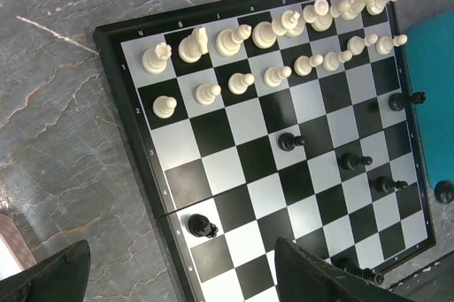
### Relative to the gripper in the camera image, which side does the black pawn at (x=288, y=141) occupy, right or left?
right

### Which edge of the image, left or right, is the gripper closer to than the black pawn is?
left

